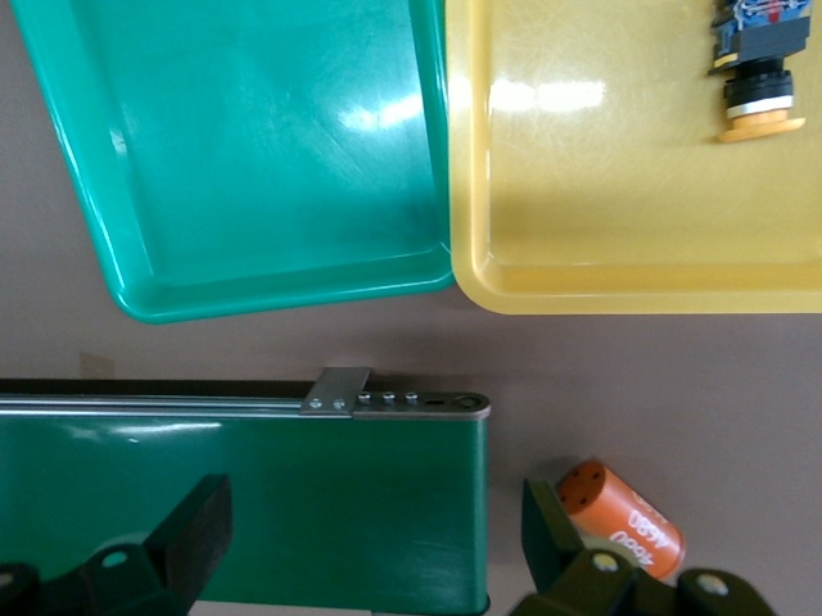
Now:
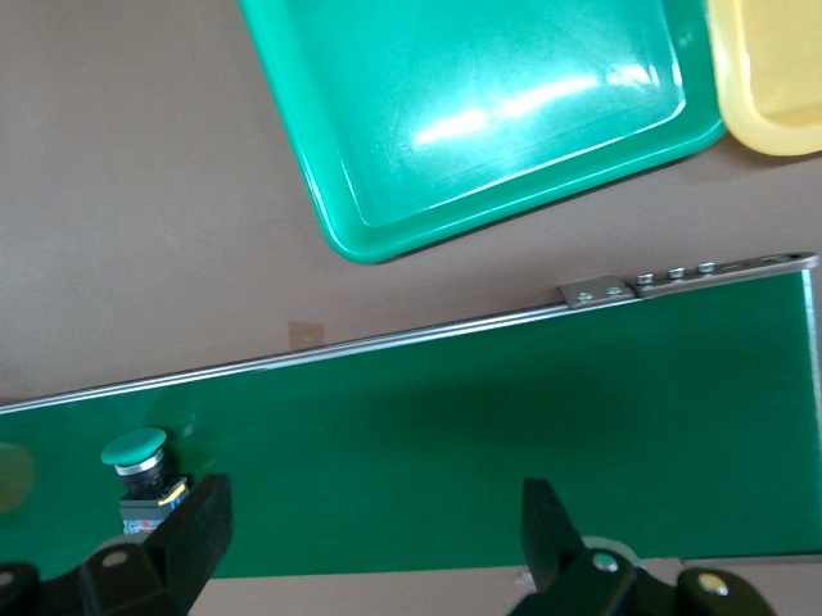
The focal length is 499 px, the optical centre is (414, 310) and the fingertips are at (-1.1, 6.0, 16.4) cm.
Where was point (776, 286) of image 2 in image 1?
[454, 430]
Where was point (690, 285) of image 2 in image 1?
[391, 416]
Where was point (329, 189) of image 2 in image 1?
[119, 247]
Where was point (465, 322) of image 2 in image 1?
[217, 399]
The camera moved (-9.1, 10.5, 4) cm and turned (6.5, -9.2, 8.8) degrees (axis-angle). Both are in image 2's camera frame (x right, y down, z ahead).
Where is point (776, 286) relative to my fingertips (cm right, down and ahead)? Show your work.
Match in image 1: (454, 430)
Lens distortion: small
Corrected for the turn = (454, 430) rotated by (-6.5, 9.2, -8.8) degrees = (563, 482)
Parallax in x = 563 - 776 = -213 px
Pixels from centre = 563 - 414 = 149 px
Depth = (focal length * move right - pixels from centre * move ahead) / parallax = (499 * (-9.1) - 149 * 4) / (-213) = (-4540.9 - 596) / (-213) = -5136.9 / (-213) = 24.1 cm
Right of the camera: about 17.7 cm
Down from the camera: about -1.1 cm
From the fingertips = (right, down, depth) - fingertips = (17.7, -1.1, 24.1) - (-1.1, 6.0, 16.4) = (18.8, -7.1, 7.7) cm
Between the fingers? no
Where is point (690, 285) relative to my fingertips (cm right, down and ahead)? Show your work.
Match in image 1: (391, 416)
Lens distortion: small
Corrected for the turn = (391, 416) rotated by (-6.5, 9.2, -8.8) degrees = (493, 474)
Parallax in x = 493 - 690 = -197 px
Pixels from centre = 493 - 414 = 79 px
Depth = (focal length * move right - pixels from centre * move ahead) / parallax = (499 * (-9.1) - 79 * 4) / (-197) = (-4540.9 - 316) / (-197) = -4856.9 / (-197) = 24.7 cm
Right of the camera = (x - centre x) * depth / focal length = (690 - 414) * 24.7 / 499 = 13.7 cm
Down from the camera = (y - centre y) * depth / focal length = (285 - 310) * 24.7 / 499 = -1.2 cm
From the fingertips = (right, down, depth) - fingertips = (13.7, -1.2, 24.7) - (-1.1, 6.0, 16.4) = (14.8, -7.2, 8.3) cm
Between the fingers? no
